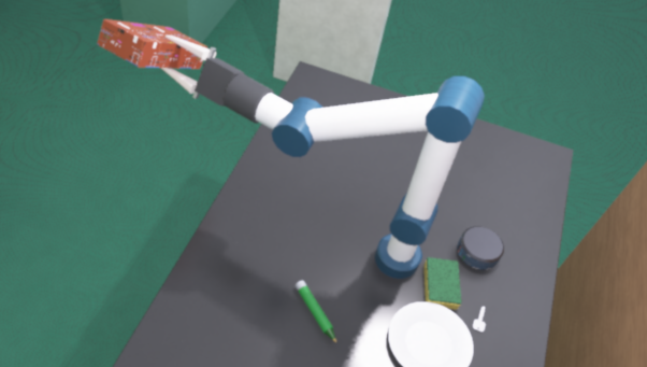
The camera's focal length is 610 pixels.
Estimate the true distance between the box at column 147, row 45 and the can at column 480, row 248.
That's roughly 714 mm.

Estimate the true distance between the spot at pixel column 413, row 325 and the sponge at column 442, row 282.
That's roughly 102 mm.

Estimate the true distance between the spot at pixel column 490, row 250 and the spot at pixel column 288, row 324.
That's roughly 421 mm.

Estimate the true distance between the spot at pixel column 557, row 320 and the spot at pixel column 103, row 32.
That's roughly 1304 mm.

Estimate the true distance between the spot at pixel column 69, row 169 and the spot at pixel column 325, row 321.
That's roughly 1579 mm.

